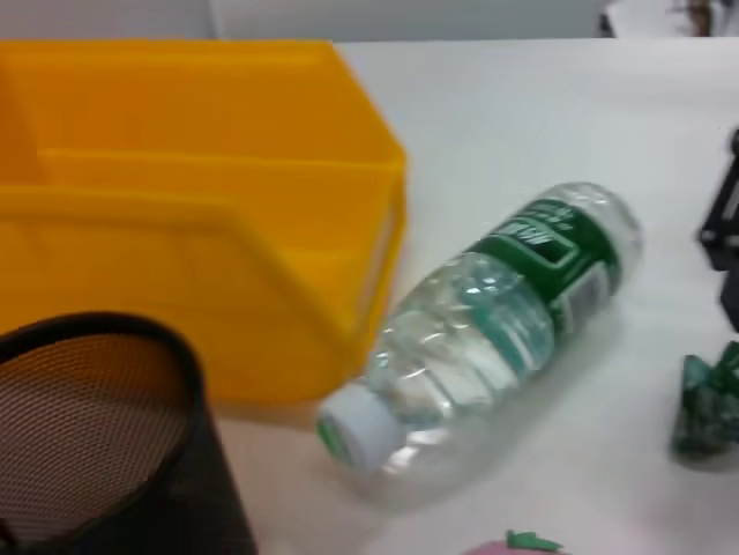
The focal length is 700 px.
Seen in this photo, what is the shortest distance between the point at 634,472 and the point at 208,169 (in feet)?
0.83

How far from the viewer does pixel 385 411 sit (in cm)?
26.1

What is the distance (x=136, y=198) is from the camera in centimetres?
23.8

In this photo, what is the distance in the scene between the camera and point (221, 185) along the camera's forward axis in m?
0.38

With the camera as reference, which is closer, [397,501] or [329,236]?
[397,501]

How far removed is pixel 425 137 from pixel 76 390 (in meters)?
0.34

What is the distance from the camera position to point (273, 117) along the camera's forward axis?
355mm

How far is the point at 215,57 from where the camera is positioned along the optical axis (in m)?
0.34

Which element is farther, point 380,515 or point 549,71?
point 549,71

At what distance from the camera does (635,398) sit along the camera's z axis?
0.30m

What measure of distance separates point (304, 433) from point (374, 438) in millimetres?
58

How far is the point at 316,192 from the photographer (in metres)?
0.37

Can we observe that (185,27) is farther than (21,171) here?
Yes

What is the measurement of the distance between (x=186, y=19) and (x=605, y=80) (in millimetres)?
367

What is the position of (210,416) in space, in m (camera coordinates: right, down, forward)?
(-0.043, 0.039, 0.200)

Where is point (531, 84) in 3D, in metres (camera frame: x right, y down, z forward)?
(0.133, -0.152, 0.552)

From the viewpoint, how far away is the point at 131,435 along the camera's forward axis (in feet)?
0.78

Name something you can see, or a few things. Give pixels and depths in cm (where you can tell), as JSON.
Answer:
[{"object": "yellow trash can", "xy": [174, 208], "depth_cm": 23.8}, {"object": "clear bottle", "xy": [485, 325]}, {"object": "black mesh pen holder", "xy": [94, 439]}]
